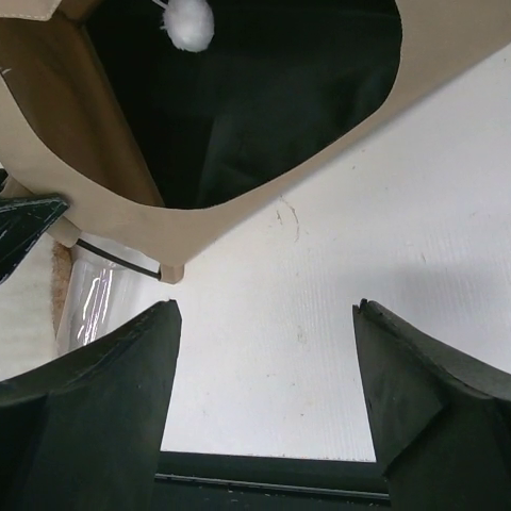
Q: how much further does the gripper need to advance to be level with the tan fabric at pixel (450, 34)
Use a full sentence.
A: Depth-wise, along the approach, the tan fabric at pixel (450, 34) lies in front of the fingers by 240mm.
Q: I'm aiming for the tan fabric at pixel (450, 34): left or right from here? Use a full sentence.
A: Relative to the gripper, the tan fabric at pixel (450, 34) is on the right.
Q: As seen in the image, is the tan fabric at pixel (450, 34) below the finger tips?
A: No.
